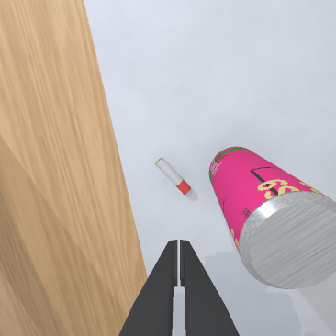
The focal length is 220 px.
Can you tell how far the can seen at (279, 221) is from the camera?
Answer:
0.097m.
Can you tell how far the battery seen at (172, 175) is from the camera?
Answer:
0.224m.
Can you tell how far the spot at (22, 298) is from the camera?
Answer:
0.292m.
